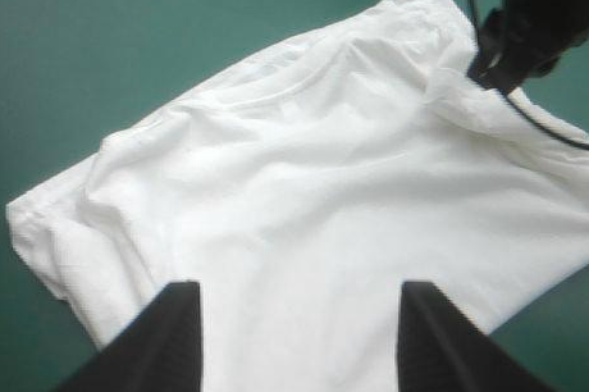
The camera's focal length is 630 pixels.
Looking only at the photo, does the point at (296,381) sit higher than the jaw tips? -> No.
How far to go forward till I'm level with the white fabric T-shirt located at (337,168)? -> The white fabric T-shirt located at (337,168) is 0.379 m ahead.
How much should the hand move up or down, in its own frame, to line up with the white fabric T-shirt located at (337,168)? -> The gripper's vertical error to the white fabric T-shirt located at (337,168), expressed in its own frame, is 0.118 m down.
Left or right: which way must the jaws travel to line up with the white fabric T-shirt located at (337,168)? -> The answer is right.
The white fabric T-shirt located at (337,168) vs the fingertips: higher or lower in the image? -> The white fabric T-shirt located at (337,168) is higher in the image.
